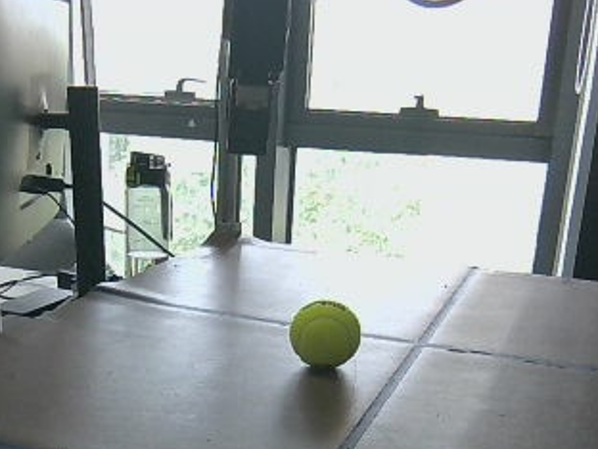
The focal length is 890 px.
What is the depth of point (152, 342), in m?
0.916
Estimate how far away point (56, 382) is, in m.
0.794
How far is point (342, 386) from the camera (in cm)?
81.3
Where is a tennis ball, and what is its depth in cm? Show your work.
Pixel: (324, 332)
Edges: (290, 333), (359, 333)
Span in the image = 359 - 290 = 69 px
Actual span: about 6.4 cm
Depth = focal length * actual span / span in the image = 890 * 6.4 / 69 = 82.6 cm
